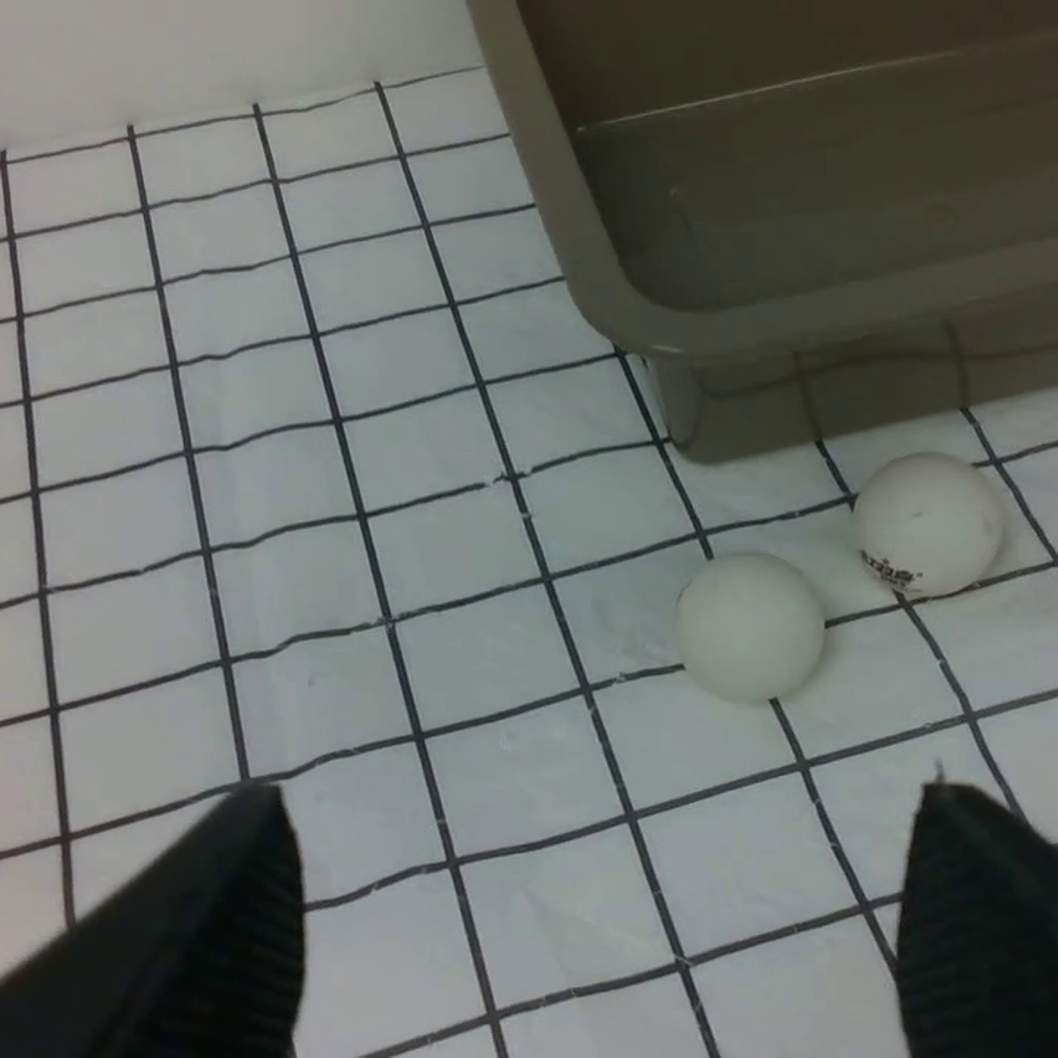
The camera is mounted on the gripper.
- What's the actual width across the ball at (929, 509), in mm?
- Roughly 39 mm
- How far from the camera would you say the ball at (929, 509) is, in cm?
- Roughly 35.7 cm
